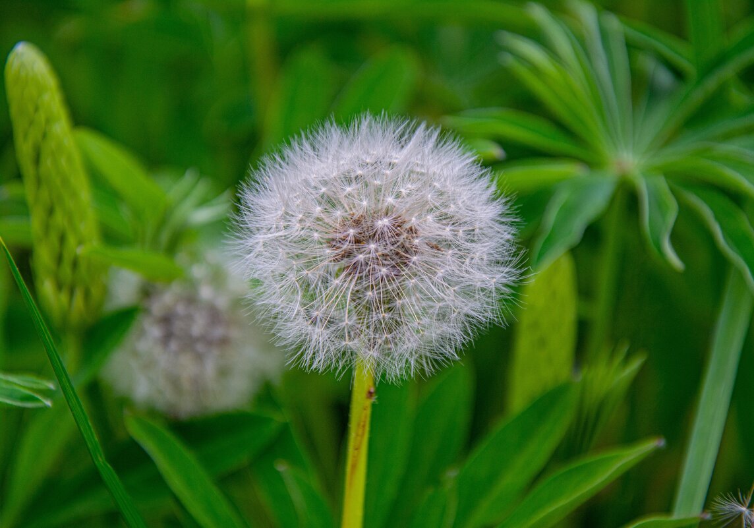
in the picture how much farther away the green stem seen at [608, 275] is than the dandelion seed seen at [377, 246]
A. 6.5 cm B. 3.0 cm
A.
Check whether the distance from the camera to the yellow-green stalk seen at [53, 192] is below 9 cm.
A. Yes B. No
B.
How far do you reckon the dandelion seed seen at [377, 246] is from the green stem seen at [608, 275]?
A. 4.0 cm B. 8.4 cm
B.
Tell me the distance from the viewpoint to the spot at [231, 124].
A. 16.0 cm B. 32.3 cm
B.
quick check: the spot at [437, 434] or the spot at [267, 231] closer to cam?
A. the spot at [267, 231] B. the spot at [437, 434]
A.
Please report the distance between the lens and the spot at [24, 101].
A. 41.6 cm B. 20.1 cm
B.
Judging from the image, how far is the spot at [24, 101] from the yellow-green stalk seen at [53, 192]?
1.8 cm
